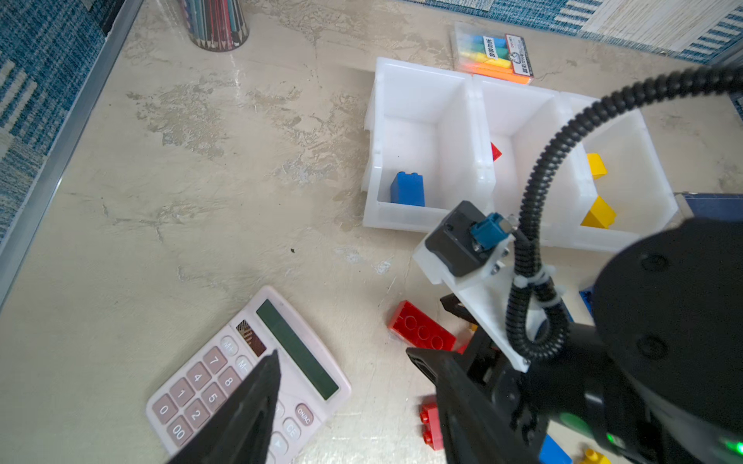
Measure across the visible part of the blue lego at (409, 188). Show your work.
Real size ≈ 3.9 cm
Opposite edges: (390, 187), (423, 189)
Apparent size = sqrt((423 - 390)^2 + (189 - 187)^2) = 33 px
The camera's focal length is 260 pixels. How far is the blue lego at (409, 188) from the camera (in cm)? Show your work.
Distance = focal length * real size / apparent size = 260 * 3.9 / 33 = 30.7 cm
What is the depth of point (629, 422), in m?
0.121
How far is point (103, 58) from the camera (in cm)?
35.6
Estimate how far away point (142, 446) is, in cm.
22.2
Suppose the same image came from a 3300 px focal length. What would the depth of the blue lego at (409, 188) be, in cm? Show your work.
Distance = focal length * real size / apparent size = 3300 * 3.9 / 33 = 390.0 cm
